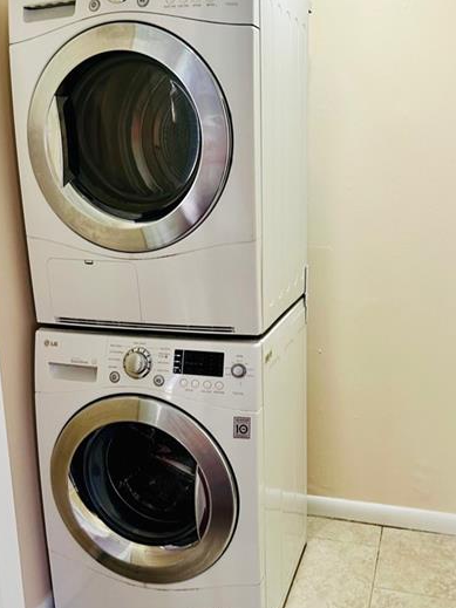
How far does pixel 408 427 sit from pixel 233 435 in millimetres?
967

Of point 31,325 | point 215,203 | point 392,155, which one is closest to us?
point 215,203

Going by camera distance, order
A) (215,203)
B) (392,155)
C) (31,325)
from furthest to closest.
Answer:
(392,155), (31,325), (215,203)

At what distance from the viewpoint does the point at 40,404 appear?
1827 millimetres

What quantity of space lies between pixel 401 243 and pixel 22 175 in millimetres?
1256

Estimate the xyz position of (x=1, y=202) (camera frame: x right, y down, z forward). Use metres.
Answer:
(-0.60, -0.27, 1.73)

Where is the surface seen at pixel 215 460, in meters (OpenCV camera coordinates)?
(-0.03, 0.40, 1.68)

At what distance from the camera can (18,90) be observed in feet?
5.45

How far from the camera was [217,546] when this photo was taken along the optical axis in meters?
1.74

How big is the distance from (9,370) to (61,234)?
401 mm

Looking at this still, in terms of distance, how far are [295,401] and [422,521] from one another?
31.1 inches

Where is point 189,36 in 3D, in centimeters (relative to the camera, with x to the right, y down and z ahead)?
(-9, -62, 151)

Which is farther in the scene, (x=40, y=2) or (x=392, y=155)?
(x=392, y=155)

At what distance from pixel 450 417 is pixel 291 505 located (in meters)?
0.68

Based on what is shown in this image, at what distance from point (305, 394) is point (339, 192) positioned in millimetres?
706

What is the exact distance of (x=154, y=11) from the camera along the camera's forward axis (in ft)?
5.00

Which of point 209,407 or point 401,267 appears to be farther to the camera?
point 401,267

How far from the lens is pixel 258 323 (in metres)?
1.65

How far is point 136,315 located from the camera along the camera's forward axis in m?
1.72

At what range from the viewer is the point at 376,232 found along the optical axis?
2264 millimetres

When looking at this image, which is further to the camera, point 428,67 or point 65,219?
point 428,67

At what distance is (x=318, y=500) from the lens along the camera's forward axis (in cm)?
255

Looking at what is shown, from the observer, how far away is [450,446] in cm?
235
